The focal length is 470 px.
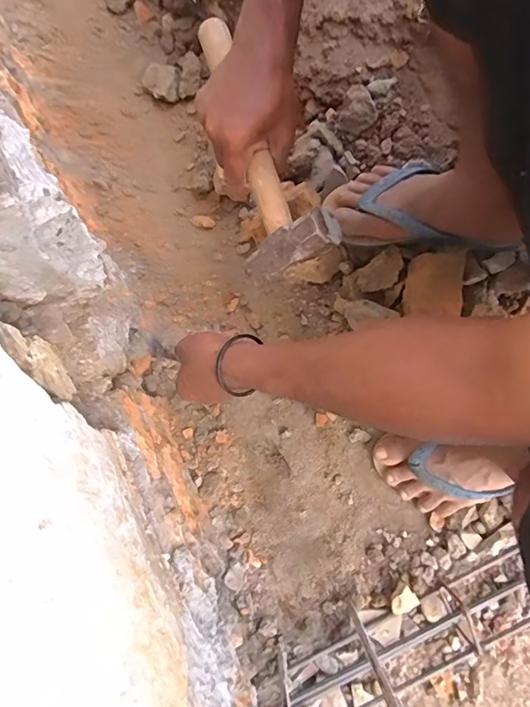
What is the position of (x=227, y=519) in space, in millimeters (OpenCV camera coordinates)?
(-52, 232, 656)

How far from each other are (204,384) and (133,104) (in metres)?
0.576

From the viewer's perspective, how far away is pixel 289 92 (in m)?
0.430

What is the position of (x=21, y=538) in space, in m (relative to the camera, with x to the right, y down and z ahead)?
(-0.123, 0.093, 0.236)

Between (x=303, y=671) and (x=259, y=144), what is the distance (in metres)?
0.634

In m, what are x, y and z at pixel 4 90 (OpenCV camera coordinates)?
(-0.338, -0.341, 0.608)

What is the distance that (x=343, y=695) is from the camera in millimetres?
597

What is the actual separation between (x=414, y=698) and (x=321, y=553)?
0.692 ft

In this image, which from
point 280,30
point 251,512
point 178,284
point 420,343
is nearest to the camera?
point 420,343

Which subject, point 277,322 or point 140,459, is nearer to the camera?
point 140,459

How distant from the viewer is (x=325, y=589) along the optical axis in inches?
24.99

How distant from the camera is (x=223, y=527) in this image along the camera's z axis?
25.60 inches

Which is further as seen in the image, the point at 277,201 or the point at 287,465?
the point at 287,465

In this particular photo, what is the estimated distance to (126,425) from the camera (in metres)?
0.497

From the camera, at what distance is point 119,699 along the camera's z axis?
25.4 cm

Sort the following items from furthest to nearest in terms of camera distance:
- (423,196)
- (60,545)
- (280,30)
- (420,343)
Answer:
1. (423,196)
2. (280,30)
3. (420,343)
4. (60,545)

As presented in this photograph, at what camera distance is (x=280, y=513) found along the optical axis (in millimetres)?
660

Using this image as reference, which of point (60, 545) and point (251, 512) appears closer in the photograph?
point (60, 545)

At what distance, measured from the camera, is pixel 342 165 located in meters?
0.700

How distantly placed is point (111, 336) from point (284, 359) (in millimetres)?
240

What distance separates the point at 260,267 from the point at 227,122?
132 mm

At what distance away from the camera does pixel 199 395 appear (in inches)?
20.04

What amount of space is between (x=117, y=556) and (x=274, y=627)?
0.374 metres
